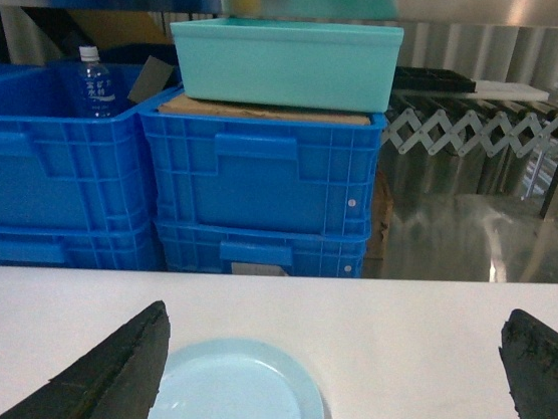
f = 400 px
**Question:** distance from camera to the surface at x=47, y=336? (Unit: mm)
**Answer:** about 457 mm

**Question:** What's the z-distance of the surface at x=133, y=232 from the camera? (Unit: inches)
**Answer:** about 22 in

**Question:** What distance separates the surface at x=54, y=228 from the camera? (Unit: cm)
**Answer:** about 56 cm

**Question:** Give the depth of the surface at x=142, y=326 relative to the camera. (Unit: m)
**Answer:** about 0.09 m

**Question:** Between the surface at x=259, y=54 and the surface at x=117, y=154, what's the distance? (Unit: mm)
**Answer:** about 226 mm

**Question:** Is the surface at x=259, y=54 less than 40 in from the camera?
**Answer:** yes

